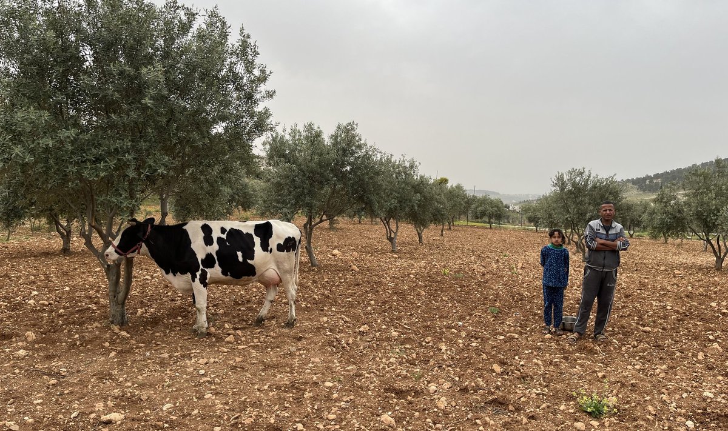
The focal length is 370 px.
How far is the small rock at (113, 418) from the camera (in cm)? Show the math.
Endpoints: (100, 418), (124, 417)
True size ≈ 35.1 cm
Apparent size = √((124 − 100)² + (418 − 417)²) = 24 px
Depth = focal length × true size / apparent size = 370 × 35.1 / 24 = 541.1 cm
